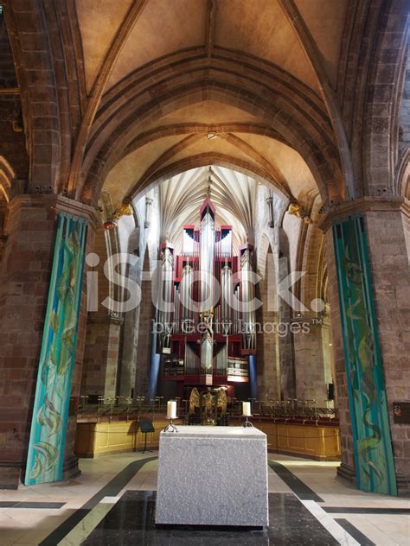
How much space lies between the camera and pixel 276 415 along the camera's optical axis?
11430 mm

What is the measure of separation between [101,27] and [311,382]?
436 inches

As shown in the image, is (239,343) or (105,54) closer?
(105,54)

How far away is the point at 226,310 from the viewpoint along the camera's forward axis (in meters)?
21.0

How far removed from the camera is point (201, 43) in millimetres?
8727

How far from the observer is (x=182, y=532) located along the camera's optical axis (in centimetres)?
347

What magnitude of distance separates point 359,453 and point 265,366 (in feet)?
37.1

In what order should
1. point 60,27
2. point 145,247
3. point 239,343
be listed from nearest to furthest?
point 60,27
point 145,247
point 239,343

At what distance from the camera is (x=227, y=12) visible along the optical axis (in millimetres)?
8008

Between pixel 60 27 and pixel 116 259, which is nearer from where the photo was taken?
pixel 60 27

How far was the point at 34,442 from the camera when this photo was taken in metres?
6.20

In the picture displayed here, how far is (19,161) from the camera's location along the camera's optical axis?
307 inches

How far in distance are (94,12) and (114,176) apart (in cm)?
472

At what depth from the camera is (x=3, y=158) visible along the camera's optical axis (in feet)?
25.4

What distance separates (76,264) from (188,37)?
5536 mm

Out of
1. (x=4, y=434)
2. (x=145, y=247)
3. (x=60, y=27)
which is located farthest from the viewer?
(x=145, y=247)

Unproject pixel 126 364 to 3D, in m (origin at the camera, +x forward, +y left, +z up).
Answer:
(14.20, 2.86, -3.33)

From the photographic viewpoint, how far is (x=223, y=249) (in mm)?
23828

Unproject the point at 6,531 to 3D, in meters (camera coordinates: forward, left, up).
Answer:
(3.93, 2.01, -2.62)

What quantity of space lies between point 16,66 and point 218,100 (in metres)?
4.49

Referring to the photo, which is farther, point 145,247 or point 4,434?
point 145,247

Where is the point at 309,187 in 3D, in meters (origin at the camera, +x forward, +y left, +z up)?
(11.52, -3.09, 2.55)

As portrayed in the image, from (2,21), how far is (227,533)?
1084 cm
